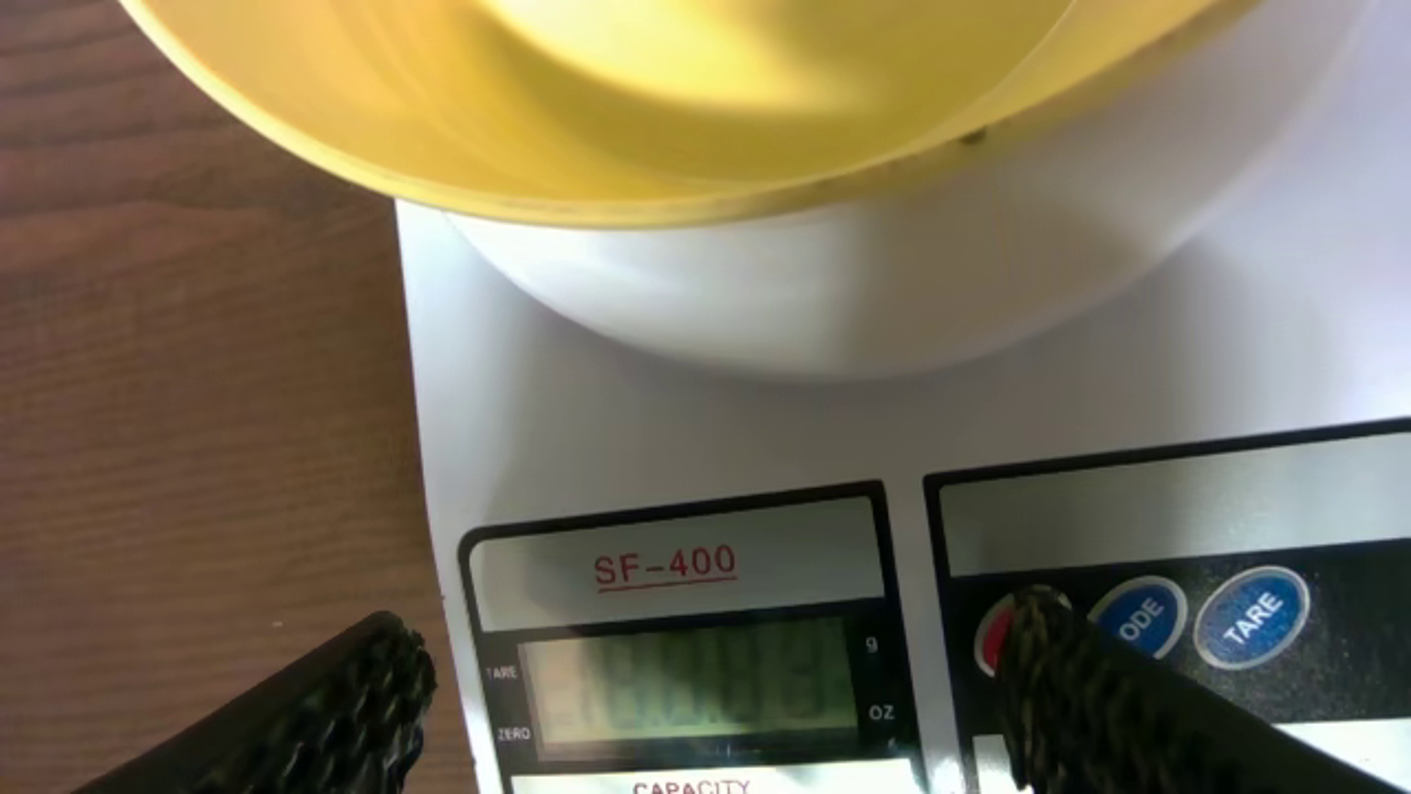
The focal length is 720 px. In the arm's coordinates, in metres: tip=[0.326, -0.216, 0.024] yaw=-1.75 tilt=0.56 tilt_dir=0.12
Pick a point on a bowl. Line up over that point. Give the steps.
Bowl: pixel (596, 111)
Where the gripper would land: (721, 627)
Offset right in the image ≈ -0.014 m
Offset up in the image ≈ 0.071 m
Image right, in the arm's axes = (cos(yaw), sin(yaw)) = (cos(-1.75), sin(-1.75)) = (-0.178, -0.984)
Image up, in the arm's axes = (-sin(yaw), cos(yaw)) = (0.984, -0.178)
Move = offset right × image right + offset up × image up = -0.014 × (-0.178, -0.984) + 0.071 × (0.984, -0.178) = (0.072, 0.001) m
Goal = tip + move = (0.326, -0.216) + (0.072, 0.001) = (0.398, -0.215) m
Length of the move = √(0.072² + 0.001²) = 0.072 m
Lined up to begin with (within 0.02 m)? 0.072 ≥ 0.02, so no
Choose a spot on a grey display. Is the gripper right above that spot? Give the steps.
Grey display: pixel (695, 678)
Where the gripper would land: (721, 627)
Offset right in the image ≈ -0.004 m
Offset up in the image ≈ -0.009 m
Image right, in the arm's axes = (cos(yaw), sin(yaw)) = (cos(-1.75), sin(-1.75)) = (-0.178, -0.984)
Image up, in the arm's axes = (-sin(yaw), cos(yaw)) = (0.984, -0.178)
Move = offset right × image right + offset up × image up = -0.004 × (-0.178, -0.984) + (-0.009) × (0.984, -0.178) = (-0.008, 0.006) m
Goal = tip + move = (0.326, -0.216) + (-0.008, 0.006) = (0.318, -0.210) m
Length of the move = √((-0.008)² + 0.006²) = 0.010 m
Lined up (within 0.02 m)? 0.010 < 0.02, so yes
